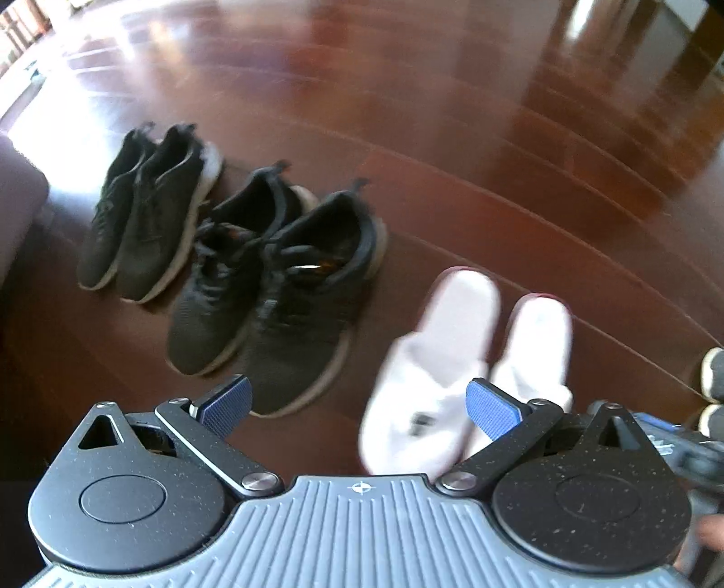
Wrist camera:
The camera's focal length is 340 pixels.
Compute the depth difference, pixel x=456, y=102 minus pixel x=233, y=362.
~10.1cm.
How much distance separates the camera from pixel x=259, y=25?
~58.0cm.
Is pixel x=81, y=209 in front of pixel x=201, y=248, as seen from the camera? Reply YES or NO.
NO.
